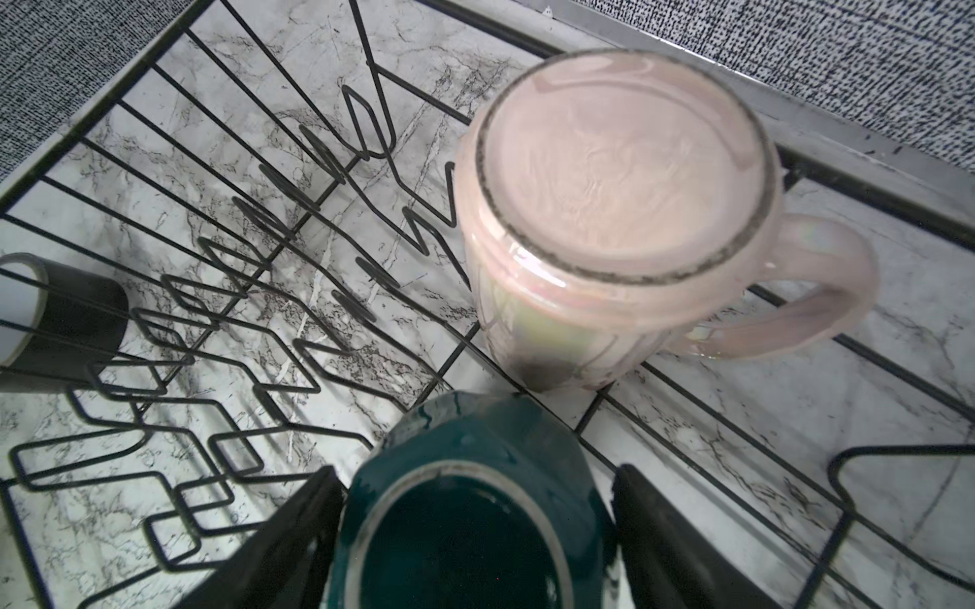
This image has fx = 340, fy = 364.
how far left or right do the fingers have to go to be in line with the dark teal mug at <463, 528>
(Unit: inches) left by 0.1 inches
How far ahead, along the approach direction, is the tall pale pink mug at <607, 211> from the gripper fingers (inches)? 0.7 inches
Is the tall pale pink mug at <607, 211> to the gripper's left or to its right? right
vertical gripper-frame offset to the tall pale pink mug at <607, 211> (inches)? up by 2.7 inches
